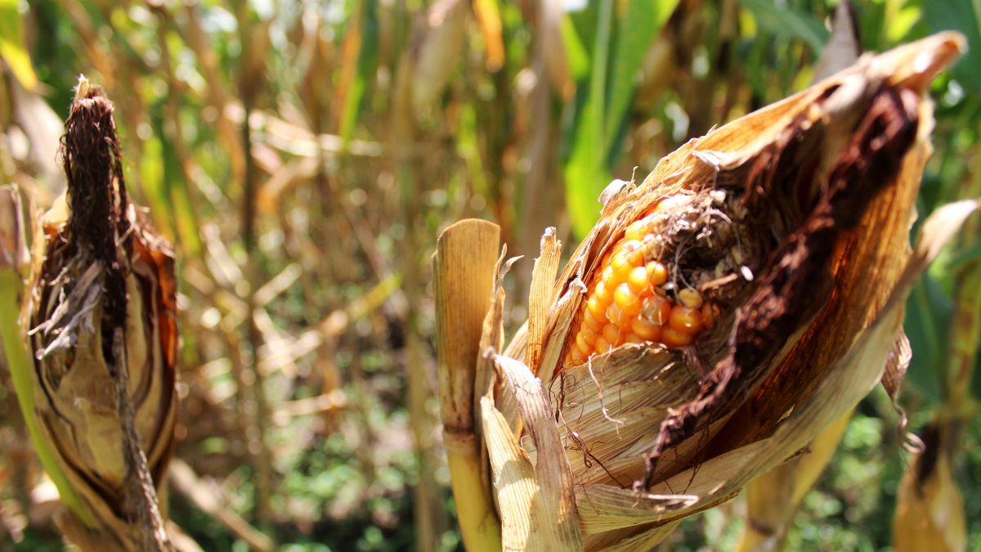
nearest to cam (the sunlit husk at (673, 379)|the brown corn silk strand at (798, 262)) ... the brown corn silk strand
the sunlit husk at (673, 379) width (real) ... 10 centimeters
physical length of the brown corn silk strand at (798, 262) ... 13 centimeters
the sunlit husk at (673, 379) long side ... 21 centimeters
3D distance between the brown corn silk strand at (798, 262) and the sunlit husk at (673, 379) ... 6 centimeters
